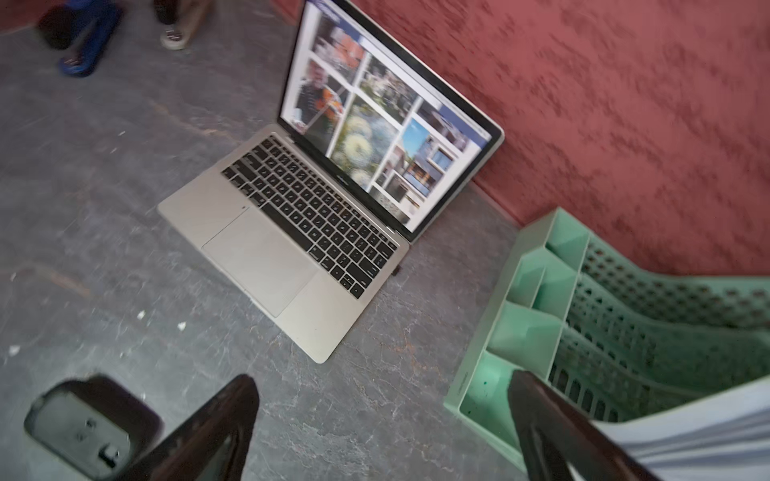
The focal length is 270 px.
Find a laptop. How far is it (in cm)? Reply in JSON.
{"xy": [306, 214], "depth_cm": 42.3}
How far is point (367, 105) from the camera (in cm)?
37.6
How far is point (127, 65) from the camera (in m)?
0.44
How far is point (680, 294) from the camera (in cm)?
41.0
